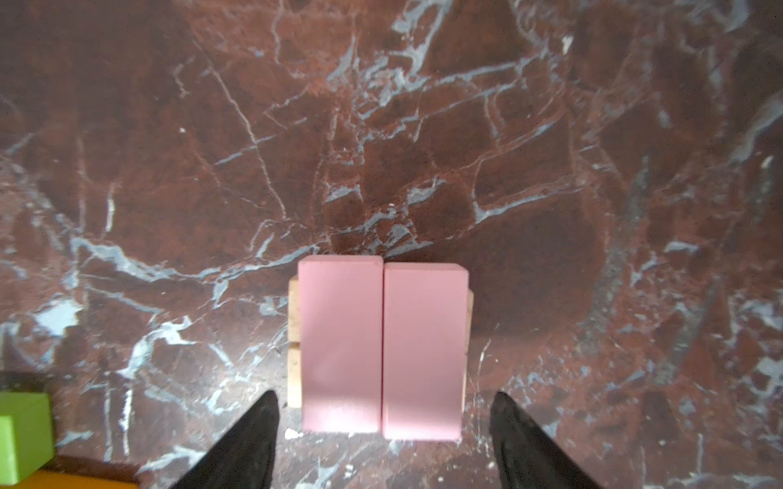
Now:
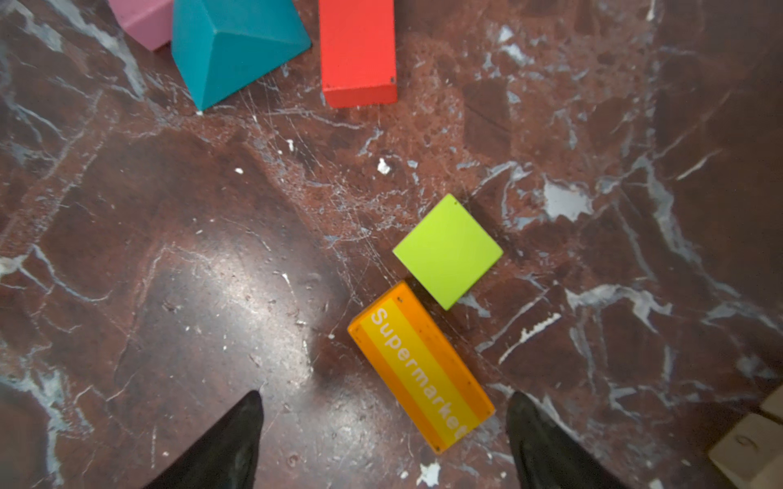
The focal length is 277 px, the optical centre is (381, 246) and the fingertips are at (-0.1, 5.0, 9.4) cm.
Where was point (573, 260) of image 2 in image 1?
[102, 348]
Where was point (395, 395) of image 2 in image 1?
out of view
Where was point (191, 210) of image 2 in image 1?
out of view
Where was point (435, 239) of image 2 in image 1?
out of view
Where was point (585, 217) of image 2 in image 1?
[81, 313]
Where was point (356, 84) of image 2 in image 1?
out of view
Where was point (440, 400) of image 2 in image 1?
out of view
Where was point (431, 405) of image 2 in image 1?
out of view
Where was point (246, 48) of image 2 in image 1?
out of view
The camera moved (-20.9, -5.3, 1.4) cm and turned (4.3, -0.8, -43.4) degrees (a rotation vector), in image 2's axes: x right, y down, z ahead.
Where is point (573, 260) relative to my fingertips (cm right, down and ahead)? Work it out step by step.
Match in image 1: (102, 348)
Lens distortion: small
Corrected for the turn = (102, 348) rotated by (-4.3, 0.8, 43.4) degrees = (108, 150)
Disparity in x = 108 - 573 = -465 px
Pixels from centre = 108 - 381 = -273 px
Depth = (focal length * move right - pixels from centre * move ahead) / disparity = (277 * (-20.9) - (-273) * 1.4) / (-465) = (-5789.3 - (-382.2)) / (-465) = -5407.1 / (-465) = 11.6 cm
Right of the camera = (x - centre x) * depth / focal length = (573 - 381) * 11.6 / 277 = 8.0 cm
Down from the camera = (y - centre y) * depth / focal length = (260 - 246) * 11.6 / 277 = 0.6 cm
Offset = (right, down, depth) - fingertips = (8.0, 0.6, 11.6) - (-0.1, 5.0, 9.4) = (8.1, -4.4, 2.2) cm
Between the fingers? no
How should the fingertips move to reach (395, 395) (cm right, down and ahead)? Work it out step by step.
Match in image 1: out of view, so can't triangulate
Depth ~ 10.8 cm
Right of the camera ~ 0.5 cm
Down from the camera ~ 5.5 cm
Offset = (right, down, depth) - fingertips = (0.5, 5.5, 10.8) - (-0.1, 5.0, 9.4) = (0.6, 0.5, 1.4) cm
Between the fingers? maybe
